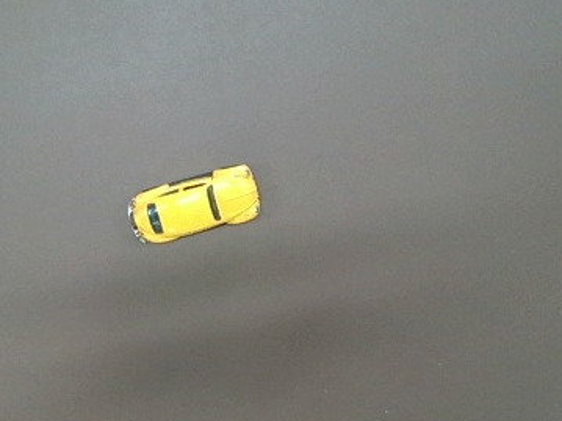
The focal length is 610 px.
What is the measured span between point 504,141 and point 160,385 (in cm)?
36.8

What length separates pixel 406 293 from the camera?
553 mm

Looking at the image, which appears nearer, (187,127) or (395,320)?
(187,127)

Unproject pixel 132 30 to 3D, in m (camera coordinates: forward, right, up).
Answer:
(0.489, -0.121, 0.145)

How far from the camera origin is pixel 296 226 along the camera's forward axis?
1.742 feet

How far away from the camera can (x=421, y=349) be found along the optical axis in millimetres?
563

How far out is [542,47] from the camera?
1.752 feet

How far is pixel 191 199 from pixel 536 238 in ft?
0.998

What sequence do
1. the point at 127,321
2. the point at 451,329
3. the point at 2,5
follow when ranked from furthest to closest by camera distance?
the point at 451,329, the point at 127,321, the point at 2,5

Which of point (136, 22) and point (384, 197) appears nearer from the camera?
point (136, 22)

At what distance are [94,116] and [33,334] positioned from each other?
0.659 feet

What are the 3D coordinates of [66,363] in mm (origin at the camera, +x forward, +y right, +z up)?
(522, -194, -139)

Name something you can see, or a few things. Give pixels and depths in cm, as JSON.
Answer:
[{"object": "car", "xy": [196, 202], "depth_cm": 48.8}]

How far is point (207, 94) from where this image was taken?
0.504 meters

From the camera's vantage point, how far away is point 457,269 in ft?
1.821

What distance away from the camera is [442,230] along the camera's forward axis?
0.548m

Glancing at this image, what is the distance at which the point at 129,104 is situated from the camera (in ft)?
1.631
